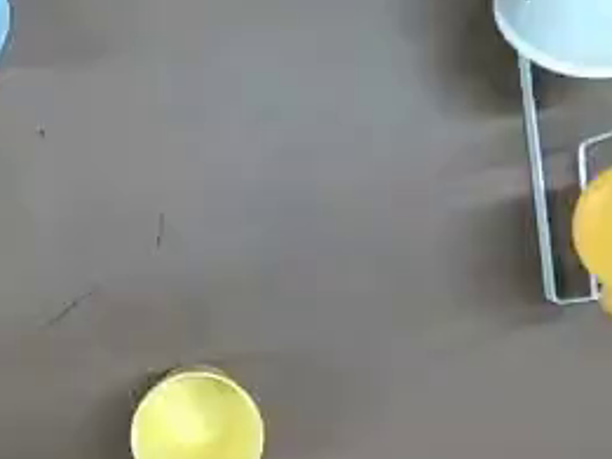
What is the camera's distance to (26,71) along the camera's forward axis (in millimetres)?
565

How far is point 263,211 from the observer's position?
0.59 m

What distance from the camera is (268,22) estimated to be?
58.3 centimetres

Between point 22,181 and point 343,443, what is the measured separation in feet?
0.89

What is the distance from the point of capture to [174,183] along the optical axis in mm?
580

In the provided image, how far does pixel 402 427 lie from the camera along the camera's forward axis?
0.60 meters

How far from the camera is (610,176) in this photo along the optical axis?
0.48 m

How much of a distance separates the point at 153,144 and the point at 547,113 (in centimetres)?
25.2

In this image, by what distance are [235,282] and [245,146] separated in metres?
0.09

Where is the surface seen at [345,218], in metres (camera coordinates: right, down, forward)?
(0.024, -0.006, 0.594)

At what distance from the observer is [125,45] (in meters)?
0.57

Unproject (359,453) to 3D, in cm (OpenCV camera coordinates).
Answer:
(3.5, 14.9, 60.1)

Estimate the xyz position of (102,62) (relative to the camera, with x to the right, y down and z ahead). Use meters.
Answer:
(-0.130, -0.105, 0.571)

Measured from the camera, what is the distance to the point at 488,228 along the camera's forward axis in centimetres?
60.5

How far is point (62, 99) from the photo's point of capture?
0.57 metres

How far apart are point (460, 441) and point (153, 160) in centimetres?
27.4

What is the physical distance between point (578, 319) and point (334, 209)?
0.18m

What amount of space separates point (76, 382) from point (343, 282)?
186mm
